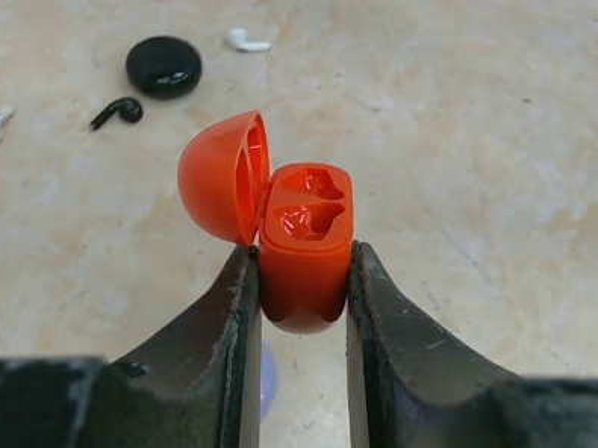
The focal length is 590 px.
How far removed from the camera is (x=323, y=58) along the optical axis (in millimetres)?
422

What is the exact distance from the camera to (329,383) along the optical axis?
0.290 meters

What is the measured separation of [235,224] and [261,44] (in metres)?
0.320

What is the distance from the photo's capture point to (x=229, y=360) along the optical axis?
8.7 cm

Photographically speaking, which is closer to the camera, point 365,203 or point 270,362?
point 270,362

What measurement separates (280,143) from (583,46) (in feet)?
0.939

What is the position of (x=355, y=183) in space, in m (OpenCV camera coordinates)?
(0.034, -0.025, 0.361)

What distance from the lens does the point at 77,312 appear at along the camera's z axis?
0.292m

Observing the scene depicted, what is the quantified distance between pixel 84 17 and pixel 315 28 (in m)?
0.169

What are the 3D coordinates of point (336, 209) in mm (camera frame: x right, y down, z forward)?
(9, -3, 135)

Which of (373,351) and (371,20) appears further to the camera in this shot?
(371,20)

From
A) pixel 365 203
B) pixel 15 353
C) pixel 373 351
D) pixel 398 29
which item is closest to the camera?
pixel 373 351

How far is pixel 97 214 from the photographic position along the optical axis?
1.066ft

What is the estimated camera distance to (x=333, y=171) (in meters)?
0.149

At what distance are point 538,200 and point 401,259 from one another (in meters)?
0.108

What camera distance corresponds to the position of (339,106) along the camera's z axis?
1.302ft

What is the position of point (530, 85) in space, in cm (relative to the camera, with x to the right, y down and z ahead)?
(17.5, -10.5, 43.8)

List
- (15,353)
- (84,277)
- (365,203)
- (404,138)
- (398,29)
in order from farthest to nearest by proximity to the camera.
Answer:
1. (398,29)
2. (404,138)
3. (365,203)
4. (84,277)
5. (15,353)

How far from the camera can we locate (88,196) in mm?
330

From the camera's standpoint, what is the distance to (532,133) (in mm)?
408

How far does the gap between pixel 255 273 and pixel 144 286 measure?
194mm

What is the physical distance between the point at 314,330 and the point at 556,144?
33.5 centimetres

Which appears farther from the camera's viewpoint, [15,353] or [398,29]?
[398,29]
